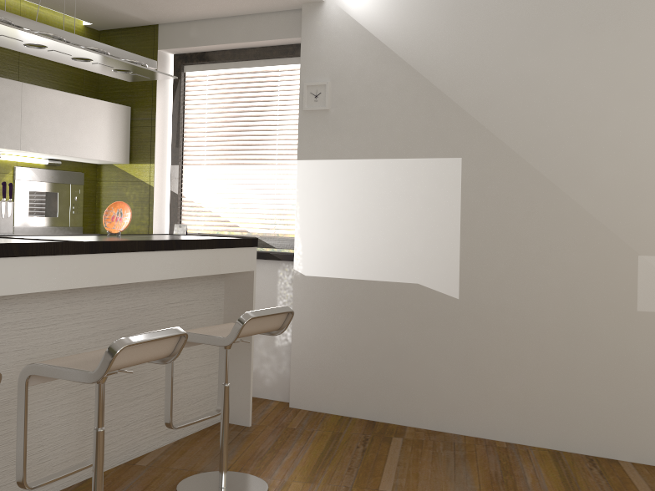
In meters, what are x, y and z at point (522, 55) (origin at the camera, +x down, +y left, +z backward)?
(-1.09, -1.12, -4.27)

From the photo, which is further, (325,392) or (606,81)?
(325,392)

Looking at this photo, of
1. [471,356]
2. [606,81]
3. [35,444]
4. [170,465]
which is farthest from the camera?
[471,356]

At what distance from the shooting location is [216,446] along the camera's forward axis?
4044 millimetres

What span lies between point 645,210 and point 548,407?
121cm

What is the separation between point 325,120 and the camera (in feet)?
15.7

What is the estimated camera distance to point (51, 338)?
3216 mm

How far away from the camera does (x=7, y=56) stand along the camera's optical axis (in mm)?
4878

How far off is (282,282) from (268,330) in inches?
66.3

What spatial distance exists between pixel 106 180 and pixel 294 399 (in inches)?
89.2

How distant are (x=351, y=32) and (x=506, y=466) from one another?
2.74 meters

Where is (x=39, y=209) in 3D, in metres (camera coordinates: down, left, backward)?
(-0.26, 2.05, -5.19)

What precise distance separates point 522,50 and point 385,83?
2.74ft

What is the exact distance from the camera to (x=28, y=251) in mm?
2807

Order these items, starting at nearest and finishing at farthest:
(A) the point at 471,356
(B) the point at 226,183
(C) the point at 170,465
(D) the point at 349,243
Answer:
(C) the point at 170,465, (A) the point at 471,356, (D) the point at 349,243, (B) the point at 226,183

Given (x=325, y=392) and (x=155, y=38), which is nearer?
(x=325, y=392)

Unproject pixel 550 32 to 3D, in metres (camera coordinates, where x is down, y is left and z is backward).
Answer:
(-1.20, -1.25, -4.21)

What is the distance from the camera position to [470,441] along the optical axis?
4341 millimetres

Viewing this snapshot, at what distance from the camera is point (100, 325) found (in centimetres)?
350

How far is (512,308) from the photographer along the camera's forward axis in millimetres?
4325

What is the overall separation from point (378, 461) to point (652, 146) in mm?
2212

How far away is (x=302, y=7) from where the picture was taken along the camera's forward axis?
4838 mm

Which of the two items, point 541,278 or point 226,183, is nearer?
point 541,278
